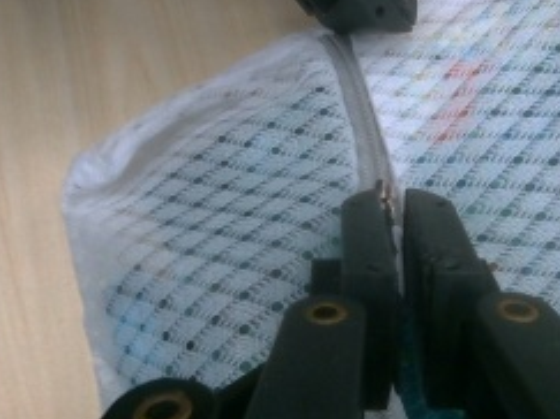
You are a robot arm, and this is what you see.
- Out of the spot at pixel 160,298 and the spot at pixel 107,201, which one is the farther away? Tell me briefly.
- The spot at pixel 107,201 is further away.
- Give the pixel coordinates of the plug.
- I can't spot any plug.
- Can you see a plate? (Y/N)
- N
- Could you estimate how far the zipper seen at 360,116 is from the camera? Tell me briefly.
- Looks like 13.0 cm.
